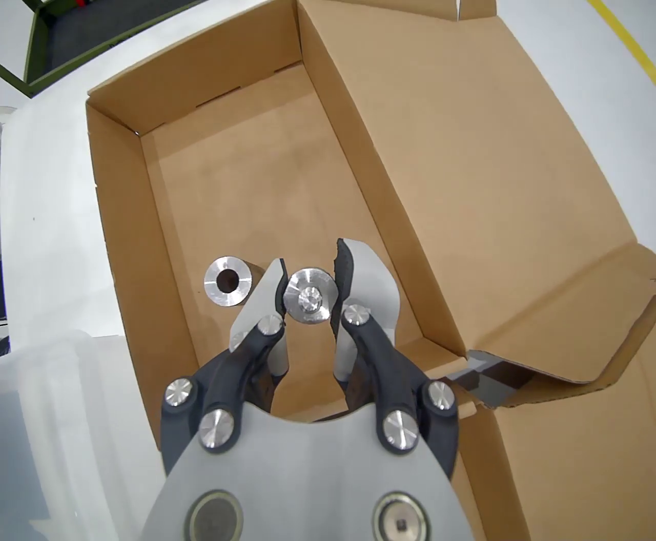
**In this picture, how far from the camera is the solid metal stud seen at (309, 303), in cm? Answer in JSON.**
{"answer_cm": 10.8}

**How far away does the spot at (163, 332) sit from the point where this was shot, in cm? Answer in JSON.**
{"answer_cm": 20.4}

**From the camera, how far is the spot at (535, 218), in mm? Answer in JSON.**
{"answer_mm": 197}

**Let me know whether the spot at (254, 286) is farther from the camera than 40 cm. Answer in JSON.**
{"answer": false}

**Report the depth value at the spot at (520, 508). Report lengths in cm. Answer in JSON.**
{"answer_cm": 12.6}

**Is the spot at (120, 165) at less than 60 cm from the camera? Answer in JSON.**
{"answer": true}

